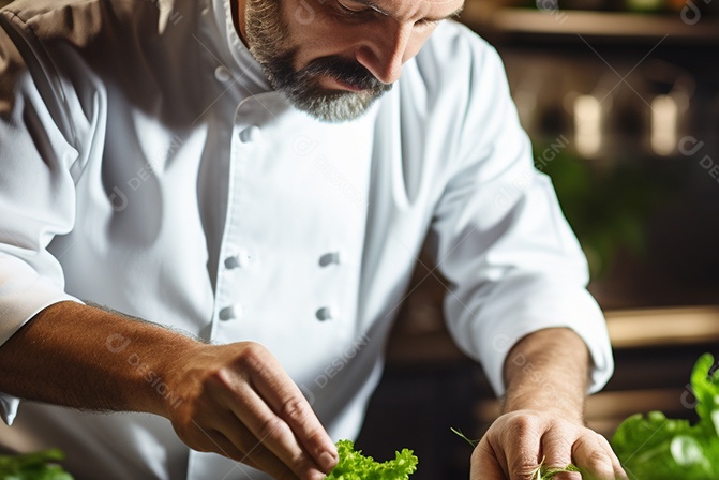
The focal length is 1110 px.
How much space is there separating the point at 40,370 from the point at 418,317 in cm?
165

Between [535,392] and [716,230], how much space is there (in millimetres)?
2261

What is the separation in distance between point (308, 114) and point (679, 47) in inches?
84.2

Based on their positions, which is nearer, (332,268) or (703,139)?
(332,268)

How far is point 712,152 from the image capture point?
3331mm

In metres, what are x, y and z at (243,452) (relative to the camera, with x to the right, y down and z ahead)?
(-0.11, 0.21, 1.09)

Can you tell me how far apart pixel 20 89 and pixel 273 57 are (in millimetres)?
323

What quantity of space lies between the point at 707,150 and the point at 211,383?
2577mm

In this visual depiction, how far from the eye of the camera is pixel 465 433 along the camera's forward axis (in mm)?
2612

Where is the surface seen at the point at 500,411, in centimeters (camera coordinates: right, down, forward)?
(18, 23, 143)

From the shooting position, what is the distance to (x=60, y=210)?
1.46 m

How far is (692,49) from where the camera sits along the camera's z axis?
131 inches

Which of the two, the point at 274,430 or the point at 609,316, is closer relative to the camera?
the point at 274,430

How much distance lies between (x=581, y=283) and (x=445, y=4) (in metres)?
0.58

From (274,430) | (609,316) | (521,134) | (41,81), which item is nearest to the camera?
(274,430)

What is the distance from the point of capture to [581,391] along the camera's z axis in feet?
4.83

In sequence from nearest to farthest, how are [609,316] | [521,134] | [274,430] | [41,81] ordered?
[274,430] < [41,81] < [521,134] < [609,316]

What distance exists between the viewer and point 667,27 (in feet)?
9.80

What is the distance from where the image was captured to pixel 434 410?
2.63 metres

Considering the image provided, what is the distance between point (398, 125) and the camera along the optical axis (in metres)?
1.71

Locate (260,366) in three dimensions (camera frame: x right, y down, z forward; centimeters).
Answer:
(-9, 12, 106)

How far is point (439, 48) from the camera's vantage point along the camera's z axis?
175cm

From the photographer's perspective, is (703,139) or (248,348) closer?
(248,348)
